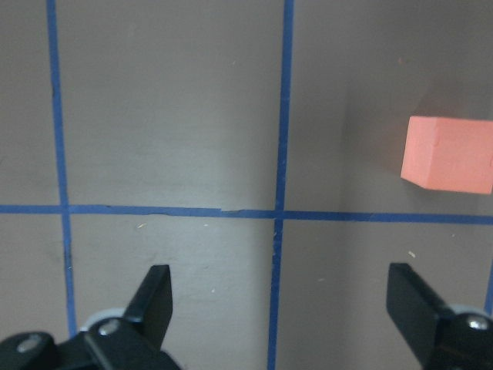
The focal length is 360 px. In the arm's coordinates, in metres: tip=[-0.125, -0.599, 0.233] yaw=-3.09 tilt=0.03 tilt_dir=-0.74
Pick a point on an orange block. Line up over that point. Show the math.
Orange block: at (449, 150)
Spot straight below the gripper: (273, 181)
Error right in the image ≈ 0.155 m
Error up in the image ≈ 0.035 m
Image right, in the arm's axes = (cos(yaw), sin(yaw)) = (cos(-3.09), sin(-3.09)) = (-0.999, -0.052)
Image up, in the arm's axes = (-sin(yaw), cos(yaw)) = (0.052, -0.999)
Move = error right × image right + error up × image up = 0.155 × (-0.999, -0.052) + 0.035 × (0.052, -0.999) = (-0.153, -0.043) m
Target = tip + move = (-0.125, -0.599) + (-0.153, -0.043) = (-0.278, -0.642) m
Distance to move = √((-0.153)² + (-0.043)²) = 0.159 m
Lined up before the move (within 0.02 m)? 0.159 ≥ 0.02, so no
